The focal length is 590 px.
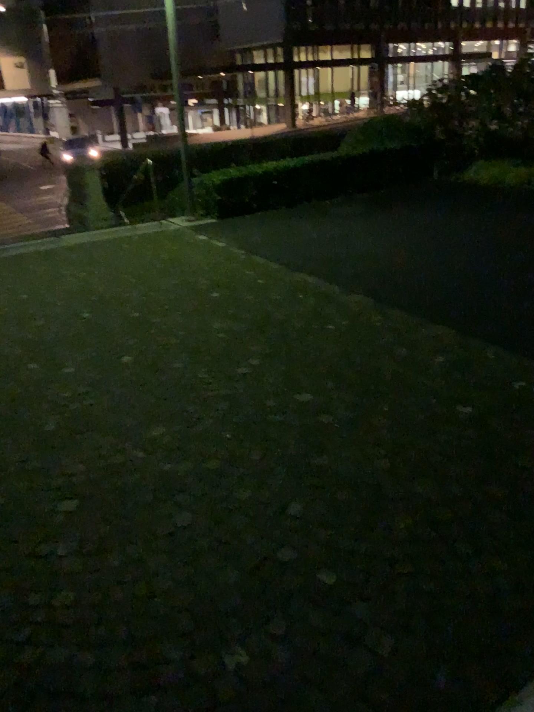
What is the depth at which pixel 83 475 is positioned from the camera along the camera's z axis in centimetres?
308

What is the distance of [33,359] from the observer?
4570 mm

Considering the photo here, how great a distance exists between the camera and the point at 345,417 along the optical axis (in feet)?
11.3

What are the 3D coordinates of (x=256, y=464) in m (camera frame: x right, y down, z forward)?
(-0.05, 0.61, 3.10)

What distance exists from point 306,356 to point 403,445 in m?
1.30

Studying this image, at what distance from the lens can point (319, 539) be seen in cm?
252

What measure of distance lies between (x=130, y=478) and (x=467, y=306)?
318 centimetres

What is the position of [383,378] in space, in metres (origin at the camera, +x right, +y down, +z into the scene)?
(0.77, 0.20, 3.86)

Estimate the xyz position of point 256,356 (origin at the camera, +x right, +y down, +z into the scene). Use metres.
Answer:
(-0.07, 0.06, 4.33)

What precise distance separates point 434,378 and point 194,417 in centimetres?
154

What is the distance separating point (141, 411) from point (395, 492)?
1.69 meters

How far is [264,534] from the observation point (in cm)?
258

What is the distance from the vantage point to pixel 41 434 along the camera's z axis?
3.51 metres

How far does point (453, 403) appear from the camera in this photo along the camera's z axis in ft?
11.5

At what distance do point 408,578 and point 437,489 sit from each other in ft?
1.91

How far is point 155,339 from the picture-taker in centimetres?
477

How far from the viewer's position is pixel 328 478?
2.92 m
